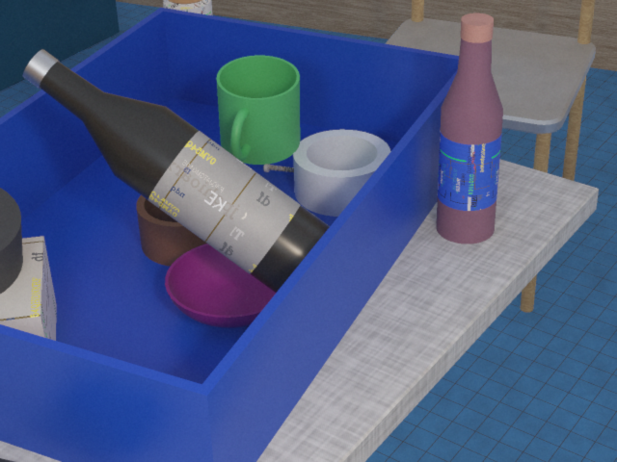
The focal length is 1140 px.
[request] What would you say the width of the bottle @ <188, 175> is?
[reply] About 74 millimeters, judging by the image.
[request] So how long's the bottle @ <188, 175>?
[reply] That's around 290 millimeters.
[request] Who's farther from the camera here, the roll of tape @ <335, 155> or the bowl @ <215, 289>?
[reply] It's the roll of tape.
